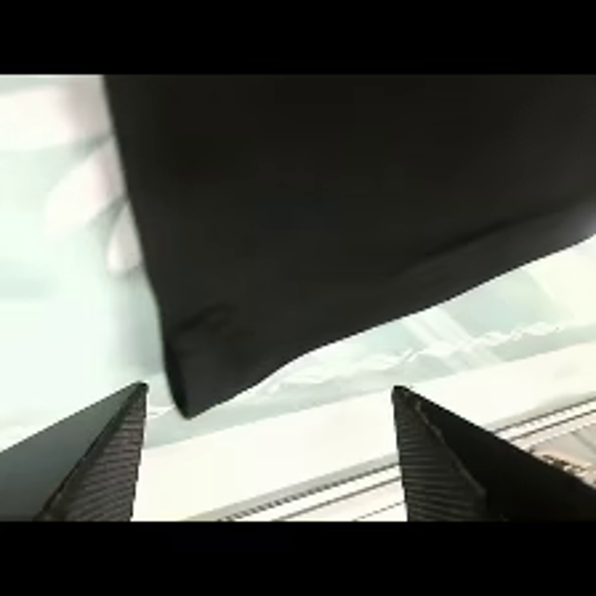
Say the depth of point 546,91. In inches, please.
9.0 inches
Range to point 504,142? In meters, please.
0.232 meters
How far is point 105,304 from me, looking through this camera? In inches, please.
7.2 inches
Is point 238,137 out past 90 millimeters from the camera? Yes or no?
yes
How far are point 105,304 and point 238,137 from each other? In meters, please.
0.061 meters
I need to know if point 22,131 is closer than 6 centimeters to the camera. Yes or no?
no
